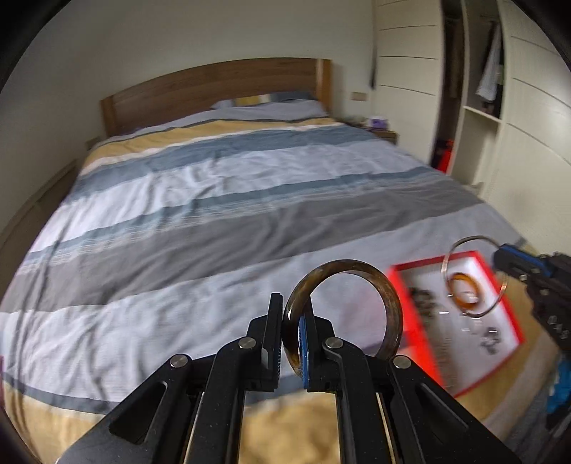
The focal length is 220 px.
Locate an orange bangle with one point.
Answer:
(453,282)

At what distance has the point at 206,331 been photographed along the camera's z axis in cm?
25.8

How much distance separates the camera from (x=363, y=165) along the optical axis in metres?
0.681

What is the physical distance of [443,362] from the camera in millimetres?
209

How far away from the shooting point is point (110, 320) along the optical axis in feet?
0.810

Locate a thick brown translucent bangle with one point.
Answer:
(357, 271)

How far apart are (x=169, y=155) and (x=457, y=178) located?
1.898 meters

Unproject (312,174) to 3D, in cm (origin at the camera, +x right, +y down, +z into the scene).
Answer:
(6.3, -20.0, 61.4)

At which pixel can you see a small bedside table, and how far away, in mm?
[378, 130], 1556 mm

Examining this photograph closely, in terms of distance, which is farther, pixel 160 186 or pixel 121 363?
pixel 160 186

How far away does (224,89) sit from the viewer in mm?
1270

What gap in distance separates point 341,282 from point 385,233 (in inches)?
5.92

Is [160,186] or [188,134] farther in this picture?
[188,134]

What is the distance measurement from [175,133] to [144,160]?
0.304 meters

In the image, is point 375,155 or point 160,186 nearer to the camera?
point 160,186

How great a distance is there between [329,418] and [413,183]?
0.646 metres

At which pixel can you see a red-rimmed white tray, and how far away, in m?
[396,275], 0.275 m

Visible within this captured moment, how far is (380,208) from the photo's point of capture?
46.7 centimetres

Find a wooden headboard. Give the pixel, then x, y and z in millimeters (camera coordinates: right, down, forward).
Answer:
(214, 89), at (-552, -1118, 1247)

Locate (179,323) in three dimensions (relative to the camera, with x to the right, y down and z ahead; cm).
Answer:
(-15.4, 11.1, 26.3)

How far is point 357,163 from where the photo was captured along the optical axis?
0.693 metres

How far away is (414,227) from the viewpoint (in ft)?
1.333
